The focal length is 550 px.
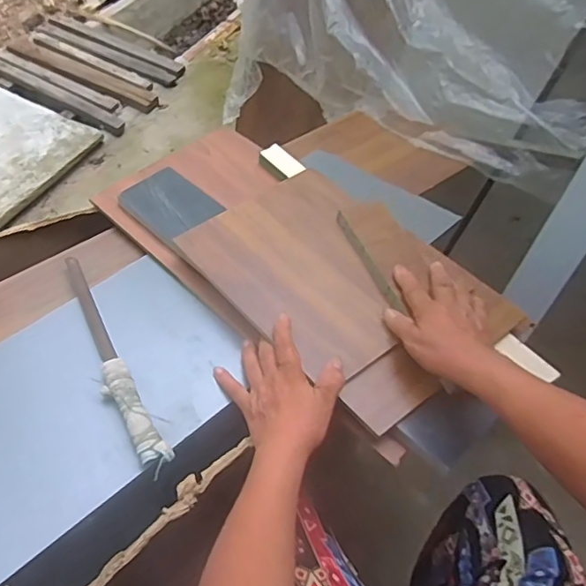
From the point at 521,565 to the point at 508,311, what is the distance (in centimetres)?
26.7

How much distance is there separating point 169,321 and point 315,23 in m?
0.717

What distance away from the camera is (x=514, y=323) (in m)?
0.672

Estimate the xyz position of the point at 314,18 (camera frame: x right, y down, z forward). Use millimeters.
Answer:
(27, -514, 1077)

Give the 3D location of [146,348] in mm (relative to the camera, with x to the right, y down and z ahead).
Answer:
(-176, 66, 619)

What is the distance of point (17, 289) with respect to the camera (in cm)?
64.8

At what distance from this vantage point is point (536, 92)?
899 mm

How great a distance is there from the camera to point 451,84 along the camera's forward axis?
3.052 ft

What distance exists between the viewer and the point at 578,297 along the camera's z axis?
4.920 feet

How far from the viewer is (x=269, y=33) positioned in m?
1.231

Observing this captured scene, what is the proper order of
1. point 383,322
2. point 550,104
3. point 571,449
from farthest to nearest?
1. point 550,104
2. point 383,322
3. point 571,449

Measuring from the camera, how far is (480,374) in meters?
0.521

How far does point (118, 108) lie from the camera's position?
70.90 inches

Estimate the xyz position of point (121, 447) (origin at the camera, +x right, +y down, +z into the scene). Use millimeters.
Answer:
(-181, 161, 541)

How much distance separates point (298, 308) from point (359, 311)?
0.226 feet

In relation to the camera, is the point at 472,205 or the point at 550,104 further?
the point at 472,205

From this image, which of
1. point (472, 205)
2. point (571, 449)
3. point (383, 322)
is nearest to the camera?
point (571, 449)

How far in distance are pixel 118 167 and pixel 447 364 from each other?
4.686 ft

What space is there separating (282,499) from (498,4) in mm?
792

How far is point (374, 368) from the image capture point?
606 mm

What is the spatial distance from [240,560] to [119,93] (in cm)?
179.3

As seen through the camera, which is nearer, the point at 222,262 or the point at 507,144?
the point at 222,262

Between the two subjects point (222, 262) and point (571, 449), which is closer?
point (571, 449)
